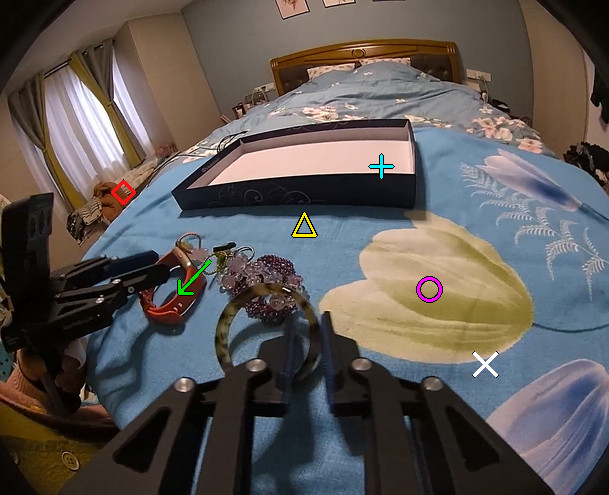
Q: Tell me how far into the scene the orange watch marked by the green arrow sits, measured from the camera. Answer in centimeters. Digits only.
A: 15.4
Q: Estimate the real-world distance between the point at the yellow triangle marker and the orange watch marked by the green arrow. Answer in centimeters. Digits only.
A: 11.7
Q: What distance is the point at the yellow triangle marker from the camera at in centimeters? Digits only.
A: 19.8
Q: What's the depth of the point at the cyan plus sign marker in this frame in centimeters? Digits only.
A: 23.7
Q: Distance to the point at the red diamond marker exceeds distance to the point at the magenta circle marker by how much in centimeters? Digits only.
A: 140.5
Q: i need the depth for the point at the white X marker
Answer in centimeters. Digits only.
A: 8.5
